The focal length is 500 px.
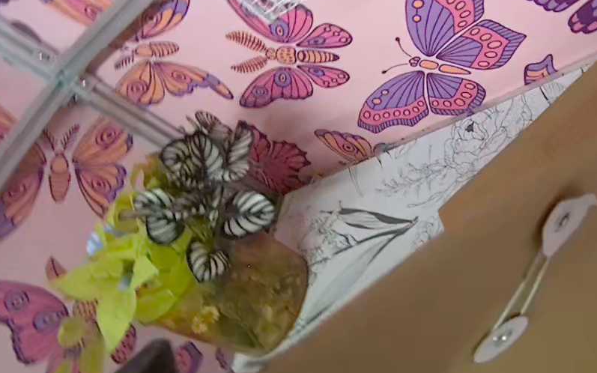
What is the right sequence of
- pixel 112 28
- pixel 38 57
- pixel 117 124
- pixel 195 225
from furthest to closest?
pixel 117 124
pixel 38 57
pixel 112 28
pixel 195 225

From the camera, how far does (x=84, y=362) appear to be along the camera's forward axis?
0.753 meters

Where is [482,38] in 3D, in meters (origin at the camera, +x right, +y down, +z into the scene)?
(0.227, -0.171, 0.586)

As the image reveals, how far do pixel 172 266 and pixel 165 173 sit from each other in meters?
0.110

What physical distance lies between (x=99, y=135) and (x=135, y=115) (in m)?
0.056

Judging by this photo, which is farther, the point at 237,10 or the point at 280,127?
the point at 280,127

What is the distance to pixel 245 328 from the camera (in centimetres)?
76.2

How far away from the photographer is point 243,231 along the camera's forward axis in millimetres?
666

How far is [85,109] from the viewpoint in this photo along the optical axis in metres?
0.894

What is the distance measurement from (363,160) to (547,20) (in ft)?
1.334

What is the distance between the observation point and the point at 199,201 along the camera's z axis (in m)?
0.648

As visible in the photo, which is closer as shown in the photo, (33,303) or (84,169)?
(33,303)

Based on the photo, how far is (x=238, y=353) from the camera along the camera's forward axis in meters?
0.856

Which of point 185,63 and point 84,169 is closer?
point 185,63

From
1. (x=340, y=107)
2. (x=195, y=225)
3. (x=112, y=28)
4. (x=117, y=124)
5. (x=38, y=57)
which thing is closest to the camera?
(x=195, y=225)

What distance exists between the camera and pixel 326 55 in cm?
70.1

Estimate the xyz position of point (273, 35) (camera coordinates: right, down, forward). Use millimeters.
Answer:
(-34, -194, 700)

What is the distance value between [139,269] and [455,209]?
1.139 ft

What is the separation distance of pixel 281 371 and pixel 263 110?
75.7 centimetres

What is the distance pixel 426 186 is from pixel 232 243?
251 millimetres

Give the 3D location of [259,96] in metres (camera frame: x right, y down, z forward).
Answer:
(-0.056, -0.134, 0.814)

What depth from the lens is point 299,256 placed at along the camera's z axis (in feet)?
2.701

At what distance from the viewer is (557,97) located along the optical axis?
21.31 inches
